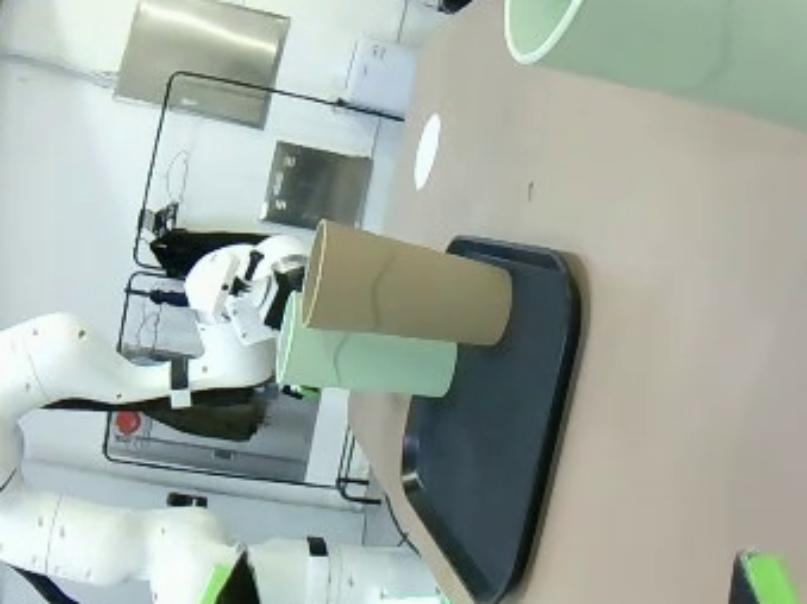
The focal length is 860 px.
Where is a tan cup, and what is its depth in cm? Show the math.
Location: (370, 281)
Edges: (307, 274), (511, 293)
Size in pixels = sqrt((511 - 307)**2 + (293 - 274)**2) = 205 px
True size ~ 16.4 cm
Distance = focal length * true size / size in pixels = 860 * 16.4 / 205 = 68.8 cm
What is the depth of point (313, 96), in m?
4.36
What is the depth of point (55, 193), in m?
4.01
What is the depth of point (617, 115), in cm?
56.9
